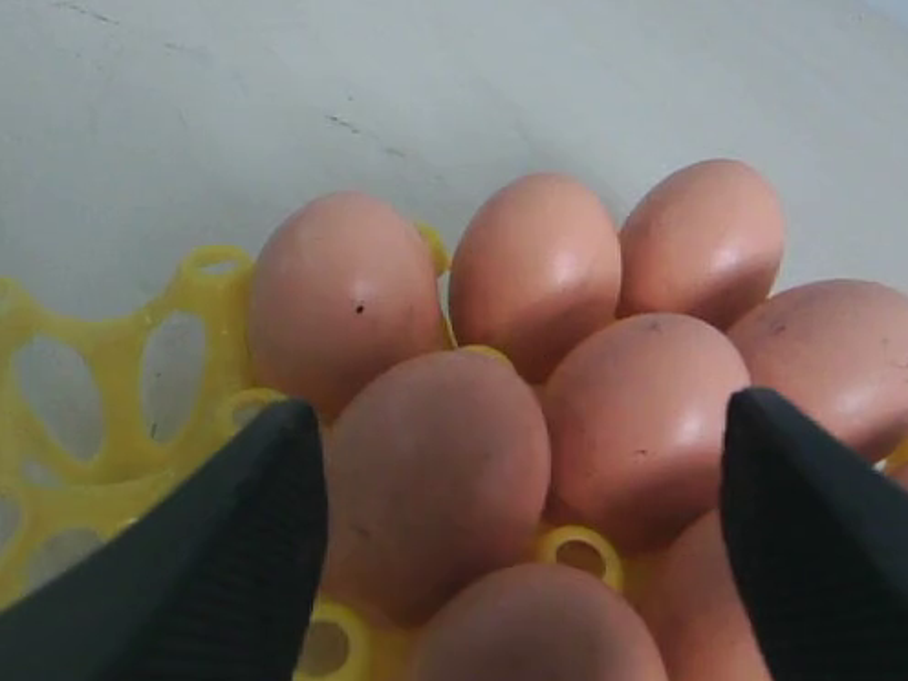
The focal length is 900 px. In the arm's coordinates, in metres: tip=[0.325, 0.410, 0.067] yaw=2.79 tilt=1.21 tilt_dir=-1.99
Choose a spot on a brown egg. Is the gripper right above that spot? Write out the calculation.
Brown egg: at (535, 264)
Going straight down, the gripper lands at: (480, 571)
Offset right in the picture ≈ 0.013 m
Offset up in the picture ≈ 0.078 m
Picture right, in the arm's axes = (cos(yaw), sin(yaw)) = (cos(2.79), sin(2.79)) = (-0.939, 0.344)
Picture up, in the arm's axes = (-sin(yaw), cos(yaw)) = (-0.344, -0.939)
Move = offset right × picture right + offset up × picture up = 0.013 × (-0.939, 0.344) + 0.078 × (-0.344, -0.939) = (-0.039, -0.069) m
New position = tip + move = (0.325, 0.410) + (-0.039, -0.069) = (0.286, 0.341) m
Length of the move = √((-0.039)² + (-0.069)²) = 0.079 m
Lined up (within 0.02 m)? 0.079 ≥ 0.02, so no
